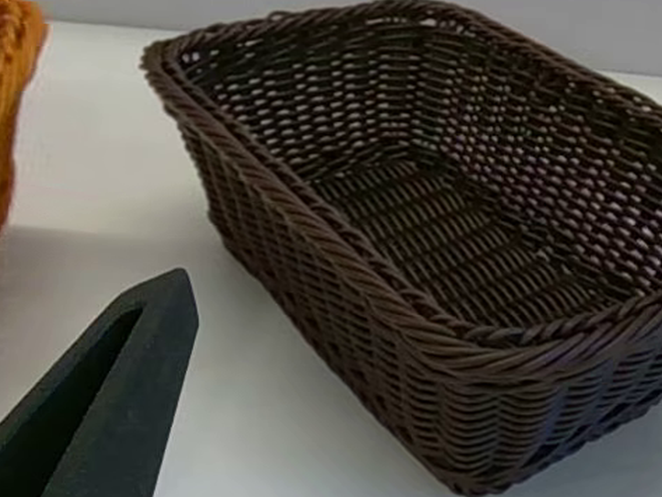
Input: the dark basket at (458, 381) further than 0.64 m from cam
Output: No.
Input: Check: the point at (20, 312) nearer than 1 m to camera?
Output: Yes.
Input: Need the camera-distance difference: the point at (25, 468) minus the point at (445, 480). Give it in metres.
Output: -0.273 m.
